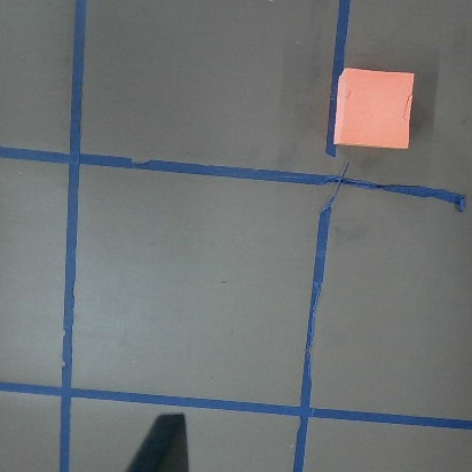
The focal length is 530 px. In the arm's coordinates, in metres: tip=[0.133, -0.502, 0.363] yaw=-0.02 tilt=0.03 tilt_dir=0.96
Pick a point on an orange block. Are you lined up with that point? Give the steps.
Orange block: pixel (374, 99)
Spot straight below the gripper: (315, 262)
Gap right in the image ≈ 0.050 m
Gap up in the image ≈ 0.144 m
Image right, in the arm's axes = (cos(yaw), sin(yaw)) = (cos(-0.02), sin(-0.02)) = (1.000, -0.020)
Image up, in the arm's axes = (-sin(yaw), cos(yaw)) = (0.020, 1.000)
Move = gap right × image right + gap up × image up = 0.050 × (1.000, -0.020) + 0.144 × (0.020, 1.000) = (0.053, 0.143) m
Goal = tip + move = (0.133, -0.502) + (0.053, 0.143) = (0.186, -0.359) m
Distance to move = √(0.053² + 0.143²) = 0.153 m
Lined up (within 0.02 m)? 0.153 ≥ 0.02, so no
